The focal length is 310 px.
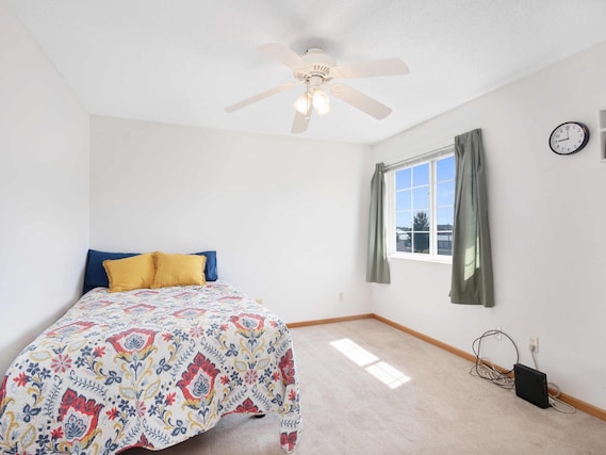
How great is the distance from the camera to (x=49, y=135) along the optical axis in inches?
82.7

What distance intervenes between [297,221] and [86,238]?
223cm

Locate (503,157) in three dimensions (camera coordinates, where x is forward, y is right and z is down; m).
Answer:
(2.57, 1.66, -0.58)

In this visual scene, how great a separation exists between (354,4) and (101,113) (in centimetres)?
269

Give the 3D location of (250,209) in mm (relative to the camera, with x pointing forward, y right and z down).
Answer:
(3678, -621, -216)

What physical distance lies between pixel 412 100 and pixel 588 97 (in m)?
1.21

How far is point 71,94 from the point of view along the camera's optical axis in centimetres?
256

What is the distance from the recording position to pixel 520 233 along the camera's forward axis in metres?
2.45

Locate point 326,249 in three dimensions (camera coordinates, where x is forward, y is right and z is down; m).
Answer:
(4.05, 0.31, 0.29)

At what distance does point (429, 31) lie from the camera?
182 cm

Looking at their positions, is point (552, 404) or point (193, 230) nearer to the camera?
point (552, 404)

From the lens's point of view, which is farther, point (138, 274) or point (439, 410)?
point (138, 274)

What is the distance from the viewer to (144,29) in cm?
179

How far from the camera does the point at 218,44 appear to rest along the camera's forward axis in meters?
1.92

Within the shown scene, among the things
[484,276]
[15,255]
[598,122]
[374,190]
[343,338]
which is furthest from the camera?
[374,190]

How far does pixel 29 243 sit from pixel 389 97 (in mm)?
2832

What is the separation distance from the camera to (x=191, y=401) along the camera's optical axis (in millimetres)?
1615

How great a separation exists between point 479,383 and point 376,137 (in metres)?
2.85

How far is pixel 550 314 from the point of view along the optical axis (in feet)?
7.37

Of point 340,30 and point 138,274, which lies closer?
point 340,30

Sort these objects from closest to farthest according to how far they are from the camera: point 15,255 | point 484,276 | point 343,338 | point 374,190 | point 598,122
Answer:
point 15,255, point 598,122, point 484,276, point 343,338, point 374,190

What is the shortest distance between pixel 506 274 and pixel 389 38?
2.02 m

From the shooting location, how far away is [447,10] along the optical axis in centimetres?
165
